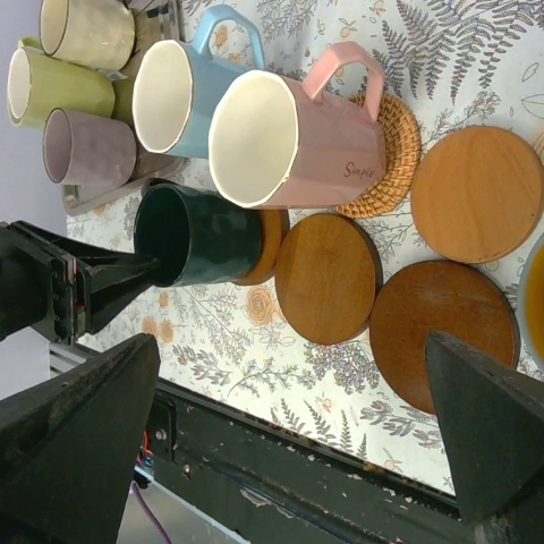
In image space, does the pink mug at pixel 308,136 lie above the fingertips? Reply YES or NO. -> YES.
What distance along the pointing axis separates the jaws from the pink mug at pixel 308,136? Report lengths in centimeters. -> 16.0 cm more.
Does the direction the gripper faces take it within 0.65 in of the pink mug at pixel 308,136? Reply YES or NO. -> NO
